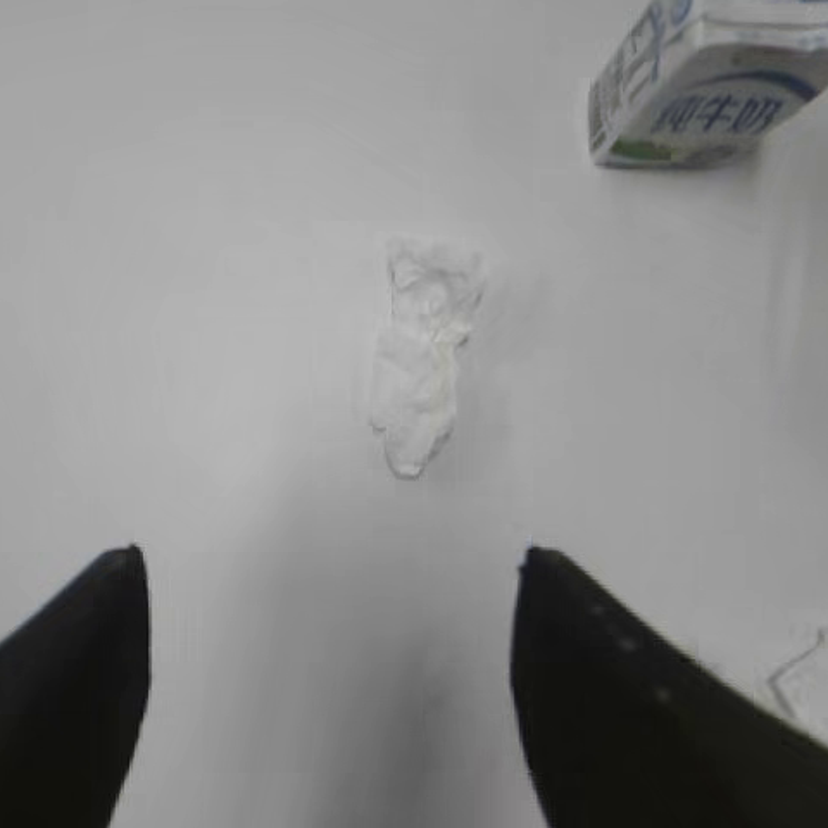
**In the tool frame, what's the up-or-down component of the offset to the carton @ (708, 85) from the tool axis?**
Target offset 6.3 centimeters up.

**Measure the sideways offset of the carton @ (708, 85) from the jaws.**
From here, 14.1 centimeters to the right.

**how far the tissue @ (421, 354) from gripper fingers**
The tissue @ (421, 354) is 23.8 centimeters away.

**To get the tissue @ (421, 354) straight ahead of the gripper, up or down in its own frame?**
It's down in the gripper's frame.

